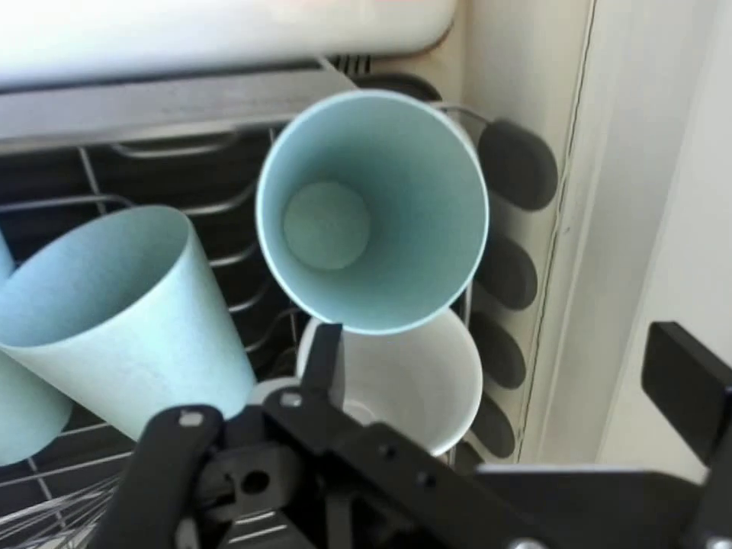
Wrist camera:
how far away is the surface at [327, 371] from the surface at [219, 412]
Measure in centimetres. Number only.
2.7
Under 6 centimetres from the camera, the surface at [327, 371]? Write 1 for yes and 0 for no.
0
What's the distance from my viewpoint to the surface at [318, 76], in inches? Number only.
10.9
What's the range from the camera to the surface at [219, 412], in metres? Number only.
0.111
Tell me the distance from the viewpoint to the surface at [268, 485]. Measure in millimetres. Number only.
116
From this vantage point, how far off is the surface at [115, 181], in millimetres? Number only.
294
